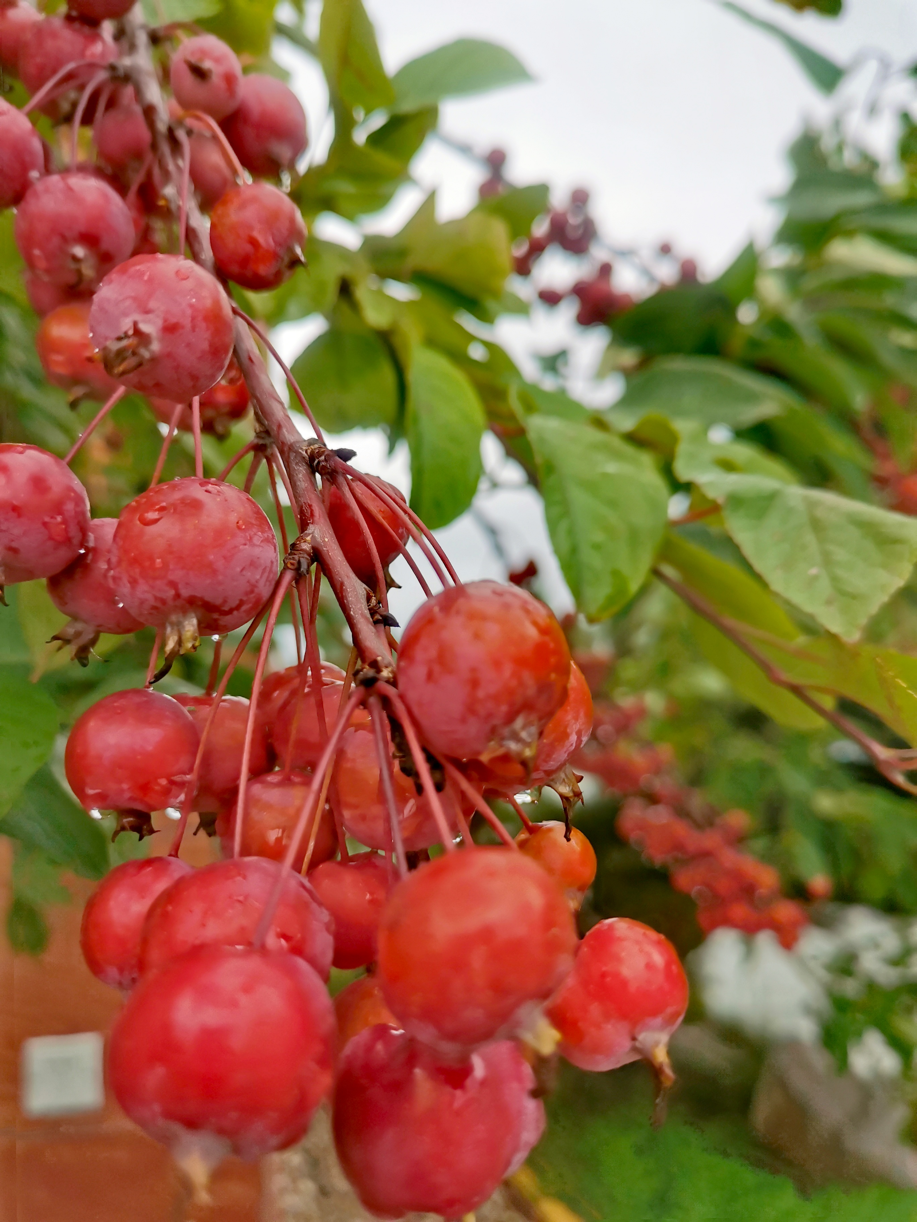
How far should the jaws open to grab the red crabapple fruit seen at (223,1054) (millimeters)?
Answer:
About 22 mm
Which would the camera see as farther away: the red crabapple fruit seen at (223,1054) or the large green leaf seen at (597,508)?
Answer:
The large green leaf
